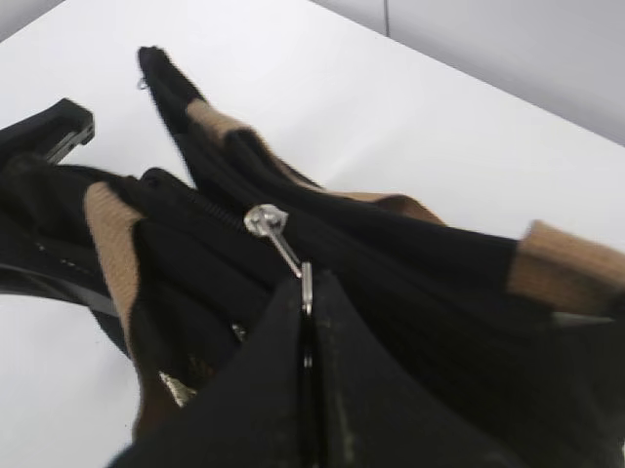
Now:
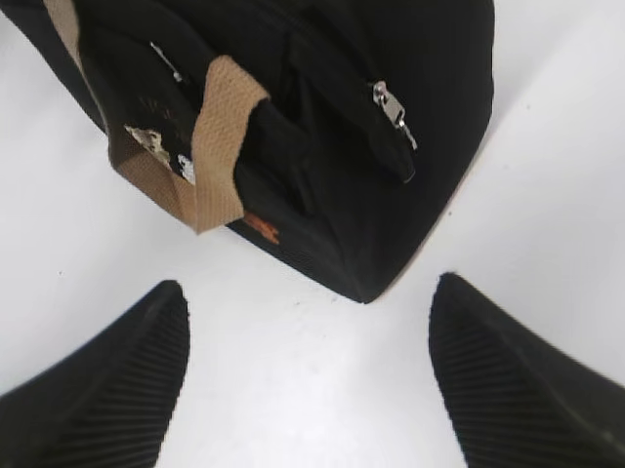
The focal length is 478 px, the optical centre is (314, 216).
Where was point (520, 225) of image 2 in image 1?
out of view
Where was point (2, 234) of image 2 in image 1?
out of view
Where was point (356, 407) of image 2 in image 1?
out of view
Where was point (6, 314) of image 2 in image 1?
out of view
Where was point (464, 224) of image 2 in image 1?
out of view
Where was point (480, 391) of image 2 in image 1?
on the gripper
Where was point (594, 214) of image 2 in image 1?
out of view
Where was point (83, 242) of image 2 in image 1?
out of view
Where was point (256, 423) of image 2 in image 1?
out of view
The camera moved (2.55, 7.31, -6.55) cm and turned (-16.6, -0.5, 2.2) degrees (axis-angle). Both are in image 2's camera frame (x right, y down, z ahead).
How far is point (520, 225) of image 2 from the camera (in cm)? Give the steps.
Match in image 1: out of view, so can't triangulate
Estimated depth ≈ 33.0 cm
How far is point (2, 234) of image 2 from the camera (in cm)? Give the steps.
Match in image 1: out of view, so can't triangulate
Estimated depth ≈ 44.2 cm
